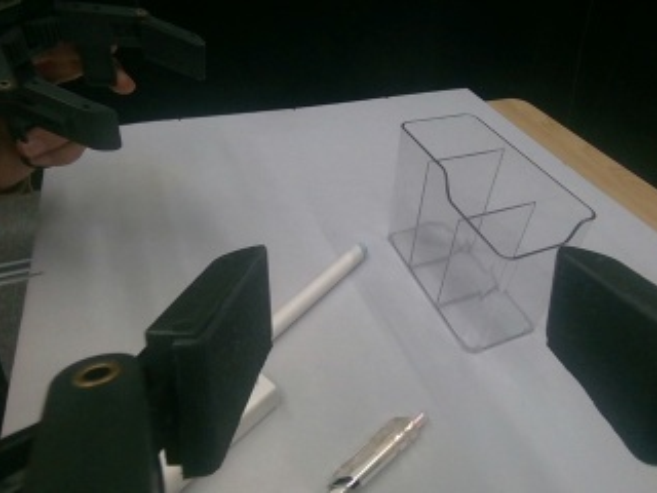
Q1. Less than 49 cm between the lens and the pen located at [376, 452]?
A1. yes

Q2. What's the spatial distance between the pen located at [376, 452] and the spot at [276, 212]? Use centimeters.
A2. about 21.9 cm

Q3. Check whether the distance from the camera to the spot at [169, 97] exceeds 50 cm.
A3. yes

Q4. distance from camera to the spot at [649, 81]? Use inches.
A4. about 52.4 in

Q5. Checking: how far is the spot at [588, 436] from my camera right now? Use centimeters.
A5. about 24.4 cm

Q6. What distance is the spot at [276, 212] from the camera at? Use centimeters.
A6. about 38.9 cm

